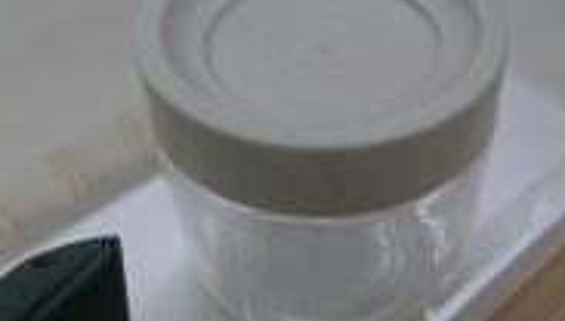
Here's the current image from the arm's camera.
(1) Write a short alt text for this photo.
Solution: A clear container with a greyish lid sits on a white surface.
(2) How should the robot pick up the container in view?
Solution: Grip it gently around its sides and keep it upright, since the clear body may be breakable.
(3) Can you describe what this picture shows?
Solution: It shows a close-up of a see-through round container with a grey-beige lid on a white tray-like surface, with a dark object at the lower left.
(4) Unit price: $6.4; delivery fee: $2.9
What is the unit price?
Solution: The unit price is $6.4.
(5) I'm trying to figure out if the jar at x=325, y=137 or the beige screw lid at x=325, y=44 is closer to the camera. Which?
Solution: The jar.
